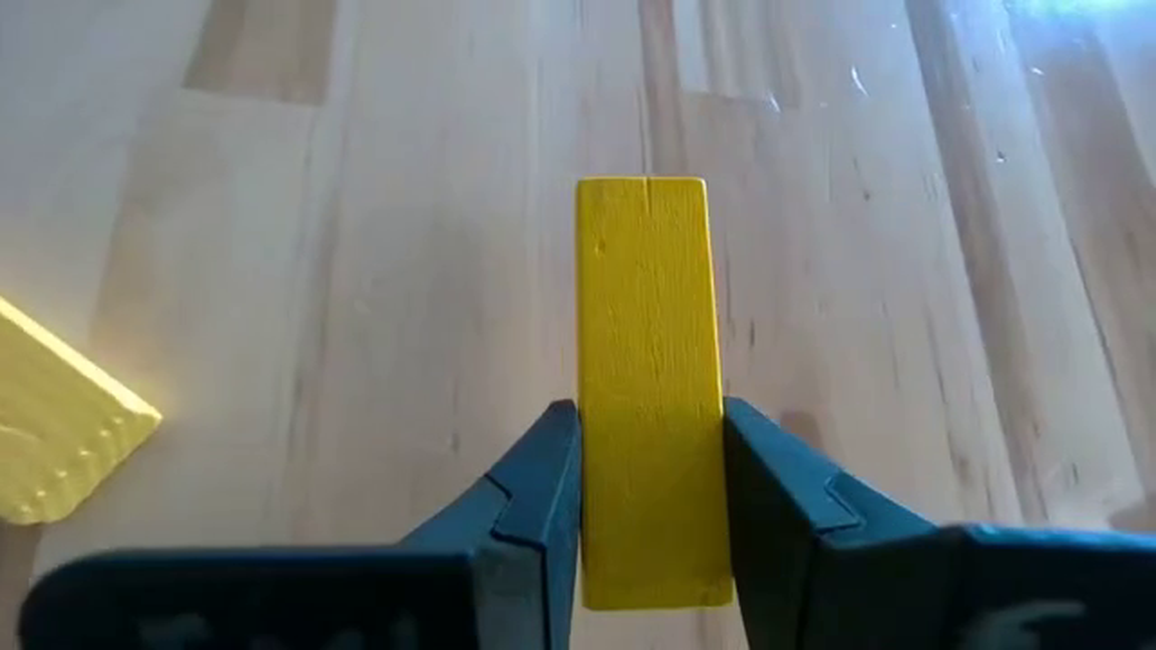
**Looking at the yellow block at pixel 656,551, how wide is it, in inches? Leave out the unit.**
0.9

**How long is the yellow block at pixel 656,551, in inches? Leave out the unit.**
2.8

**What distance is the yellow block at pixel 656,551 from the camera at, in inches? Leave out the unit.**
3.5

